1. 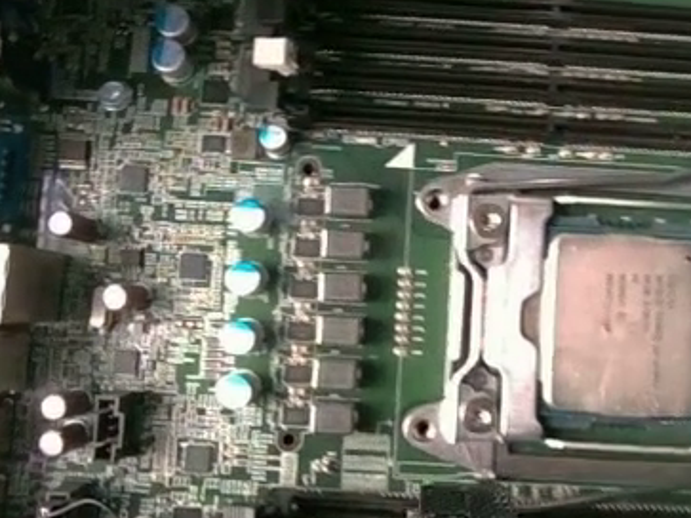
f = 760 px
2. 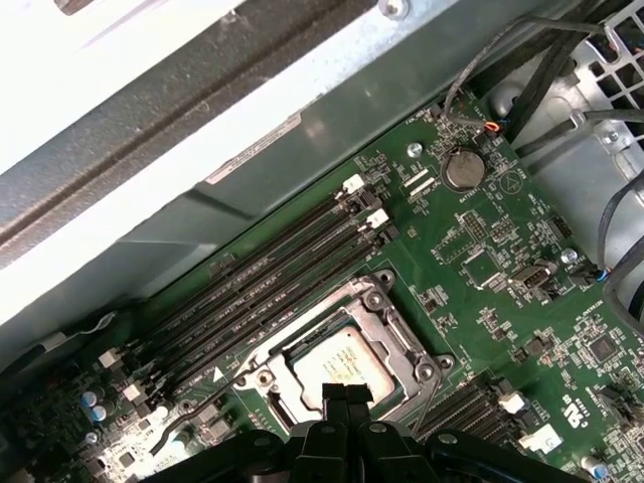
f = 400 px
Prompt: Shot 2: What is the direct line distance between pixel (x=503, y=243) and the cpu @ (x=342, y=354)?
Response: Approx. 104 millimetres.

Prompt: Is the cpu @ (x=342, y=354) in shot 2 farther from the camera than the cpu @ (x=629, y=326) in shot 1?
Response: Yes.

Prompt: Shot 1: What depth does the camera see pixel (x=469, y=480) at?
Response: Approx. 178 millimetres.

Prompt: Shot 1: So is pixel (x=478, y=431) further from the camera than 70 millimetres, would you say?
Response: Yes.

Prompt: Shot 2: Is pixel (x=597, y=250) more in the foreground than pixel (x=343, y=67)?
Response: No.

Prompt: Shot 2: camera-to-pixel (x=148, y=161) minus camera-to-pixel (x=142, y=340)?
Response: Approx. -147 millimetres.

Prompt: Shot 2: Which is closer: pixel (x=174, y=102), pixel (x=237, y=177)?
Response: Pixel (x=174, y=102).

